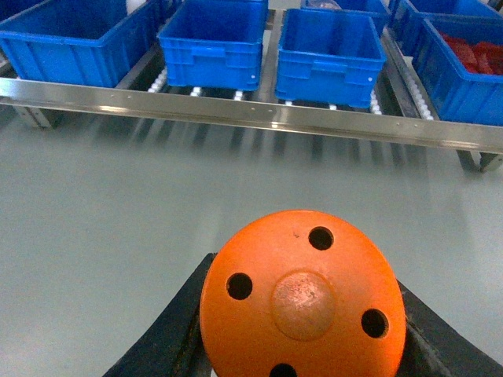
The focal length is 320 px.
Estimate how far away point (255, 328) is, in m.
0.066
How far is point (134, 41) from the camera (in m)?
1.134
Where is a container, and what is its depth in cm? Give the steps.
Pixel: (218, 56)
Opposite edges: (159, 39), (262, 46)
Apparent size = sqrt((262 - 159)**2 + (46 - 39)**2) = 103 px
Physical size ~ 31.5 cm
Depth = focal length * physical size / apparent size = 320 * 31.5 / 103 = 97.9 cm
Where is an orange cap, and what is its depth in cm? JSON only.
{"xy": [301, 298], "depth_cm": 6.7}
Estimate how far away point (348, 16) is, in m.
1.212
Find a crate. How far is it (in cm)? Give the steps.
Pixel: (335, 68)
Opposite edges: (279, 52), (383, 62)
Apparent size = sqrt((383 - 279)**2 + (62 - 52)**2) = 104 px
Physical size ~ 30.9 cm
Depth = focal length * physical size / apparent size = 320 * 30.9 / 104 = 95.1 cm
